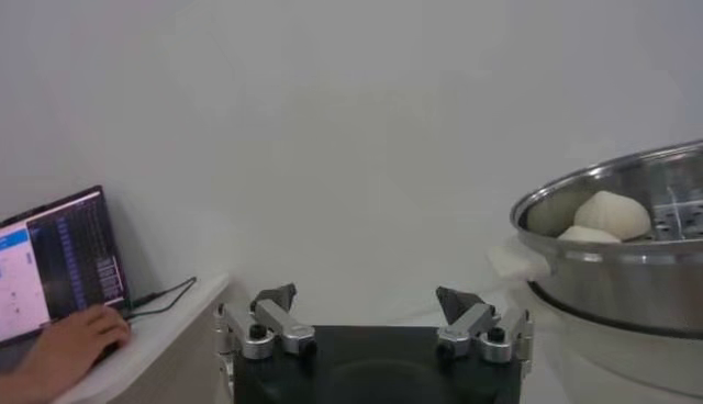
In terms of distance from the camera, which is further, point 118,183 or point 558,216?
point 118,183

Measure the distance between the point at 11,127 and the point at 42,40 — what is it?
18.3 centimetres

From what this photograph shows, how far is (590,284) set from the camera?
303 mm

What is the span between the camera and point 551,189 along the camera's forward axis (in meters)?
0.474

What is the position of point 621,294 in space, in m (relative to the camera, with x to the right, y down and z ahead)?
(0.213, 0.072, 0.284)

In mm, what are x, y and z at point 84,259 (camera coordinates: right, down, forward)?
(-519, 108, 690)

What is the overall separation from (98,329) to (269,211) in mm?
324

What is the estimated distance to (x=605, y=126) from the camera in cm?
62.8

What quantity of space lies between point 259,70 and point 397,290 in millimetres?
488

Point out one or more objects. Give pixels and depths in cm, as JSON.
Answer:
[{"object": "baozi", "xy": [612, 212], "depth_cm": 42.4}]

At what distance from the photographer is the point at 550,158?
2.132ft

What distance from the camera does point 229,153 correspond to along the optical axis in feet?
2.245

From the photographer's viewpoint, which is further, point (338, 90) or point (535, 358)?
point (338, 90)

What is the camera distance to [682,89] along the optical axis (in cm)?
60.0

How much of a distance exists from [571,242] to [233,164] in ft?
1.884

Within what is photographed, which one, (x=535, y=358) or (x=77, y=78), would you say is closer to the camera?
(x=535, y=358)

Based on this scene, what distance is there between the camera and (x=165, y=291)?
2.394 ft

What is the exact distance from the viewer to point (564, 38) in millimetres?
609
